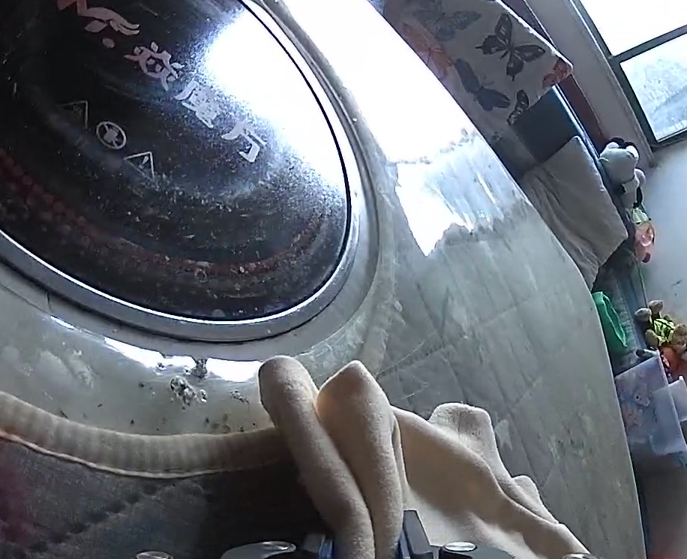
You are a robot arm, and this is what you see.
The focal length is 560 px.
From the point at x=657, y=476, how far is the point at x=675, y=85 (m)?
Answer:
Best guess: 2.17 m.
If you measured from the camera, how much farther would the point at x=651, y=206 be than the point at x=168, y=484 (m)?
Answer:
Just about 2.62 m.
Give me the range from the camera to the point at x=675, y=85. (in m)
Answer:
I'd say 2.65 m.
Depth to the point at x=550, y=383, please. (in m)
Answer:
Maybe 0.41 m.
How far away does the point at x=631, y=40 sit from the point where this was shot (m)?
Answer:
I'd say 2.52 m.
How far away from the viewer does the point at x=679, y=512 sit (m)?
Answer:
About 1.74 m.
